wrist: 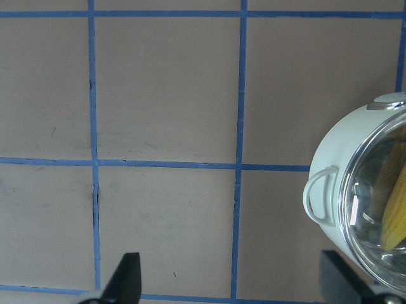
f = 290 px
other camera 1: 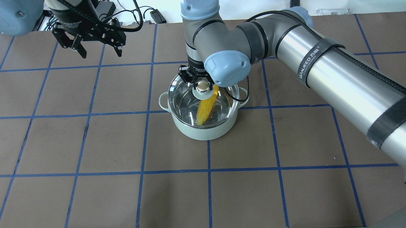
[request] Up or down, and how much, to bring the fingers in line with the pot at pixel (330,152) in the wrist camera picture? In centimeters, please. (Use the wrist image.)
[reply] up 3.4 cm
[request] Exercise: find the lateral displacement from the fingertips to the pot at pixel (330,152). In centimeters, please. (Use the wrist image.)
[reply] right 15.3 cm
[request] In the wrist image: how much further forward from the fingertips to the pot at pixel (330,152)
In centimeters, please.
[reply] 23.2 cm
